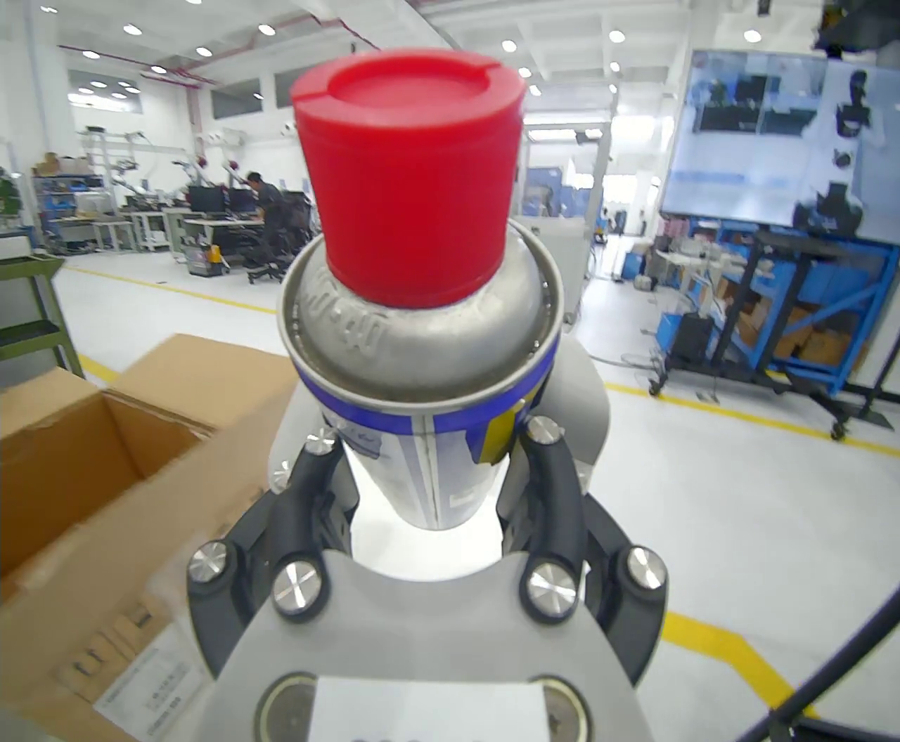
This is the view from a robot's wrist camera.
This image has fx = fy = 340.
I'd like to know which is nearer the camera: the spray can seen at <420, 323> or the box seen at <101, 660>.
the spray can
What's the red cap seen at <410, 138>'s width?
3.0 cm
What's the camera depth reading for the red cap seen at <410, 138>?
4.0 cm
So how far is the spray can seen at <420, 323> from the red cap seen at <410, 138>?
2.8 cm
